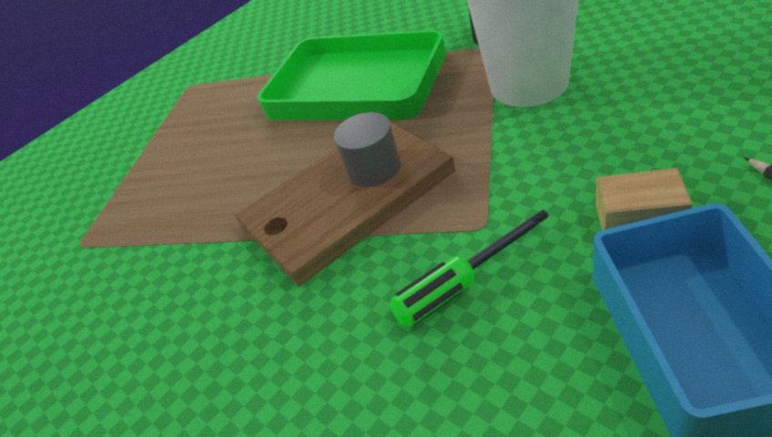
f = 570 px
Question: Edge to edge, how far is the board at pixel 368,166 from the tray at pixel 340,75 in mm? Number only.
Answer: 12

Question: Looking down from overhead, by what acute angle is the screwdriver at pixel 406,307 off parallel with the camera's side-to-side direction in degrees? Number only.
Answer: 33

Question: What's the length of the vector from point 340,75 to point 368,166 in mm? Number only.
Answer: 166

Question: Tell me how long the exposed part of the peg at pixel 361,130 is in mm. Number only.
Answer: 31

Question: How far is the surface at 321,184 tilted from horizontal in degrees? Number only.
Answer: 0

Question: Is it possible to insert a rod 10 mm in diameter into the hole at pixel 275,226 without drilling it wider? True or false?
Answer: True.

